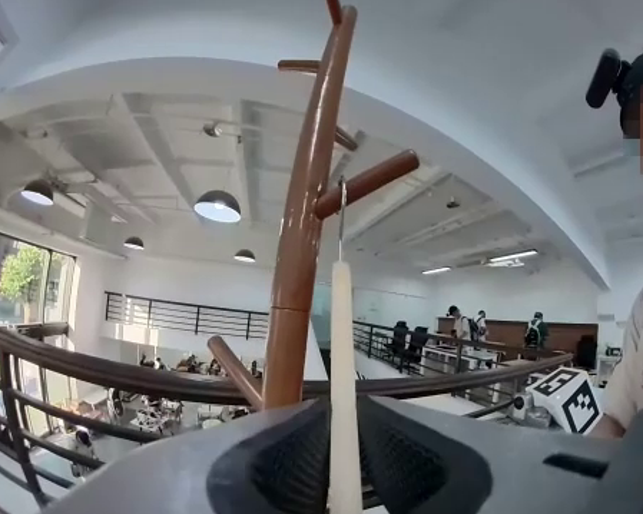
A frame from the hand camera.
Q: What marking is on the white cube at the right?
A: Black square marker pattern
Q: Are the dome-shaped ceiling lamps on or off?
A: On
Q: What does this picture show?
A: A gripper is beside a brown wooden coat stand with a hanger hooked on one of its pegs, by a railing overlooking a large white room with hanging lamps and a few people.
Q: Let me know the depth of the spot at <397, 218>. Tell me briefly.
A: Measured from the camera, the spot at <397, 218> is 4.82 m away.
